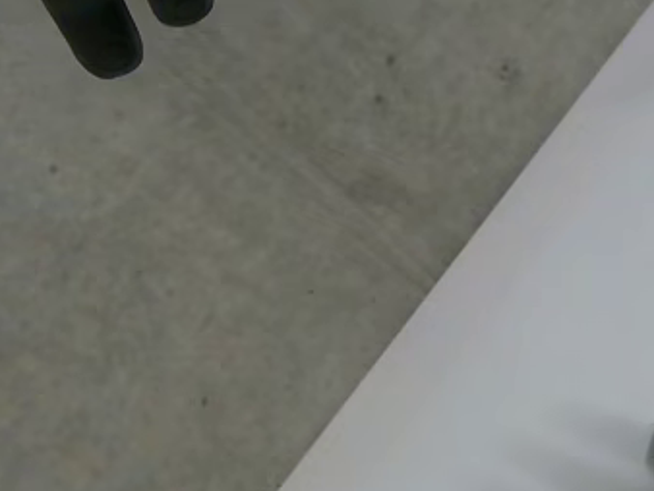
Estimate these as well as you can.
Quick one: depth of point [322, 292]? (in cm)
69.0
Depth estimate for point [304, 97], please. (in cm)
69.2
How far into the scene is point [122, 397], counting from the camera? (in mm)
650
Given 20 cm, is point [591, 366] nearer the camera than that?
nope
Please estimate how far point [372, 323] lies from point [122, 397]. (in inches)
8.8
